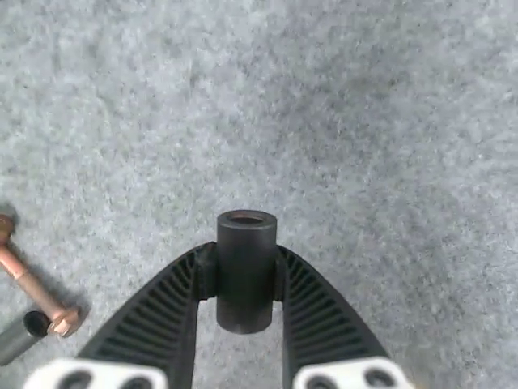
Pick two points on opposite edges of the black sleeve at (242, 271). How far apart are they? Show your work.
Actual span ≈ 1.9 cm
Edge pixels: (218, 271), (276, 271)
Span in pixels = 276 − 218 = 58 px
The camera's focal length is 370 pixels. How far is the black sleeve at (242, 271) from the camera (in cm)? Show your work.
Distance = focal length × actual span / span in pixels = 370 × 1.9 / 58 = 12.1 cm
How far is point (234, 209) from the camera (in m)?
0.21
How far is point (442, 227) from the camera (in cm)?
19.5
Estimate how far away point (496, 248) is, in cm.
19.1
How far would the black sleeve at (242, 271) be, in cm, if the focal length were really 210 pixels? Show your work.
Distance = focal length × actual span / span in pixels = 210 × 1.9 / 58 = 6.9 cm
